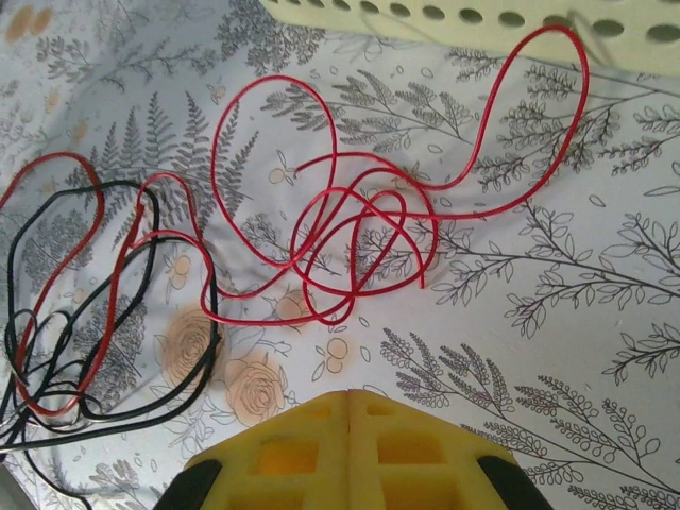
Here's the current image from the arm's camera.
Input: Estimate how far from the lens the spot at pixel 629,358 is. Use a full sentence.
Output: From where the picture was taken, the spot at pixel 629,358 is about 0.122 meters away.
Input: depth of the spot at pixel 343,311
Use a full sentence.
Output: The spot at pixel 343,311 appears at a camera distance of 0.165 meters.
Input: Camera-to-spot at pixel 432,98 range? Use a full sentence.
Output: The spot at pixel 432,98 appears at a camera distance of 0.172 meters.
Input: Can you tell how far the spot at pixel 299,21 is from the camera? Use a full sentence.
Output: The distance from the camera to the spot at pixel 299,21 is 0.208 meters.
